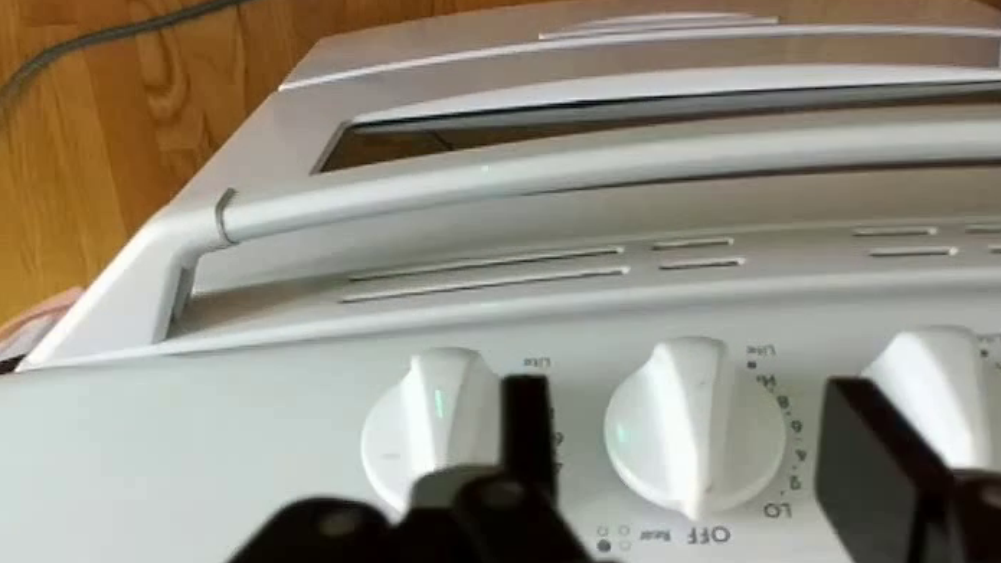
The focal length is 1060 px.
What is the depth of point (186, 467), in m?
0.322
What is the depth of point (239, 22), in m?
1.150
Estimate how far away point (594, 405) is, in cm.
32.1
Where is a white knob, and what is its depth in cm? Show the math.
Location: (694, 426)
Edges: (634, 373), (756, 496)
Span in pixels = √((756 - 634)² + (496 - 373)²) = 173 px
Real span ≈ 4.7 cm
Distance from the camera = focal length × real span / span in pixels = 1060 × 4.7 / 173 = 28.8 cm
